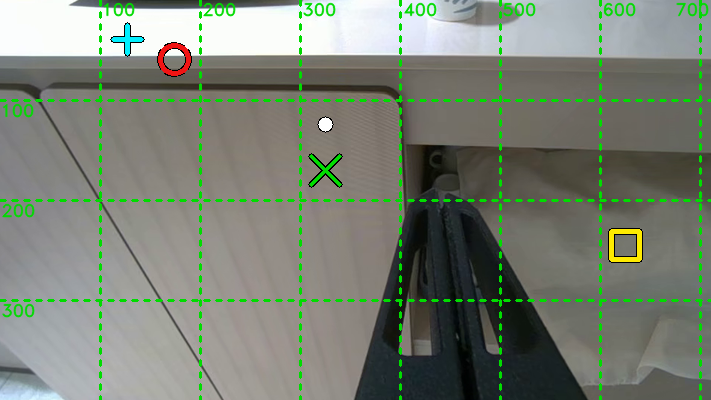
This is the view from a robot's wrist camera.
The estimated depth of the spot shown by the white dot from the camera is 21.0 in.
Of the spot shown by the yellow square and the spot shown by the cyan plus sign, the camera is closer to the spot shown by the cyan plus sign.
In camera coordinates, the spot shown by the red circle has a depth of 20.6 in.
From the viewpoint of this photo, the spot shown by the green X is 22.6 in away.
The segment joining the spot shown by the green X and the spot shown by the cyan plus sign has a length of 10.1 in.
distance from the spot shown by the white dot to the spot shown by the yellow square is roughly 19.9 in
